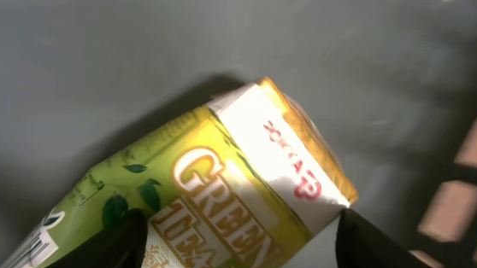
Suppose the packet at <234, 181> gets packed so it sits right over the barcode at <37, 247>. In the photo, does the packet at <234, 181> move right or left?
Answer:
left
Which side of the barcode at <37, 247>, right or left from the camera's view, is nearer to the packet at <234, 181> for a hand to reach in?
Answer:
right
